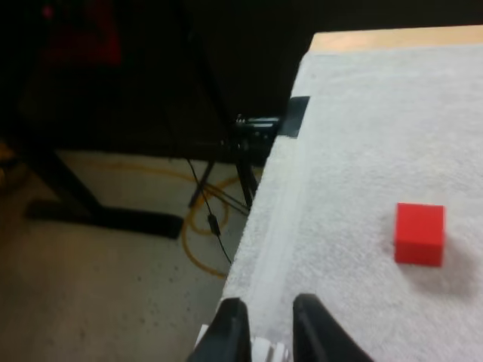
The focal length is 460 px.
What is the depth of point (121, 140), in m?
1.66
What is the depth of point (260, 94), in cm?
119.5
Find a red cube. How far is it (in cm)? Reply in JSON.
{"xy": [419, 222], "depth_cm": 38.7}
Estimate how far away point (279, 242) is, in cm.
45.7
